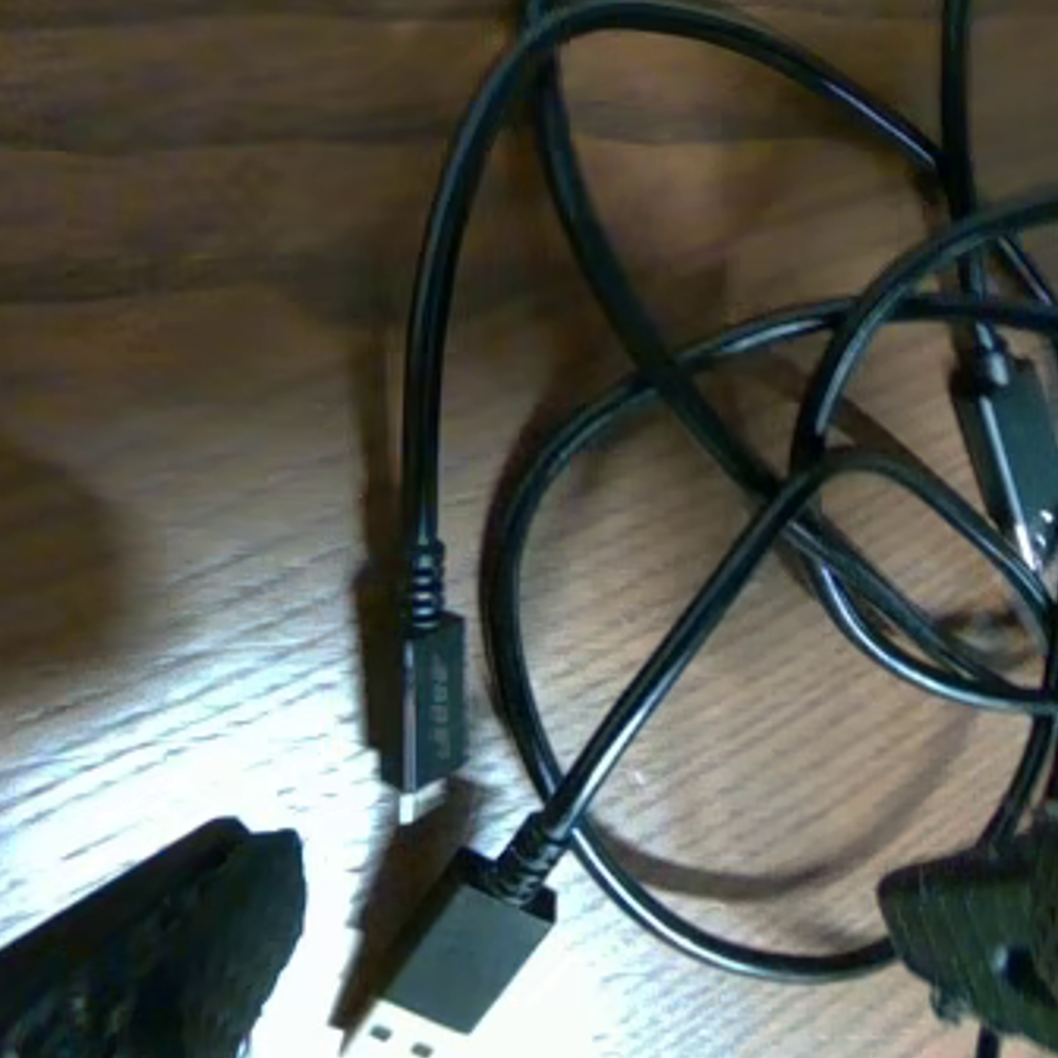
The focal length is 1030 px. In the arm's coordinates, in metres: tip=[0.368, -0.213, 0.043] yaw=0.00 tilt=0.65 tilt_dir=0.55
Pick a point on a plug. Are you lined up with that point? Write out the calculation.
Plug: pixel (470, 939)
Spot straight below the gripper: (473, 729)
Error right in the picture ≈ -0.002 m
Error up in the picture ≈ -0.027 m
Picture right, in the arm's axes = (cos(yaw), sin(yaw)) = (cos(0.00), sin(0.00)) = (1.000, 0.000)
Picture up, in the arm's axes = (-sin(yaw), cos(yaw)) = (0.000, 1.000)
Move = error right * picture right + error up * picture up = -0.002 * (1.000, 0.000) + (-0.027) * (0.000, 1.000) = (-0.002, -0.027) m
Target = tip + move = (0.368, -0.213) + (-0.002, -0.027) = (0.366, -0.240) m
Length of the move = sqrt((-0.002)^2 + (-0.027)^2) = 0.027 m
Lined up (within 0.02 m)? 0.027 >= 0.02, so no
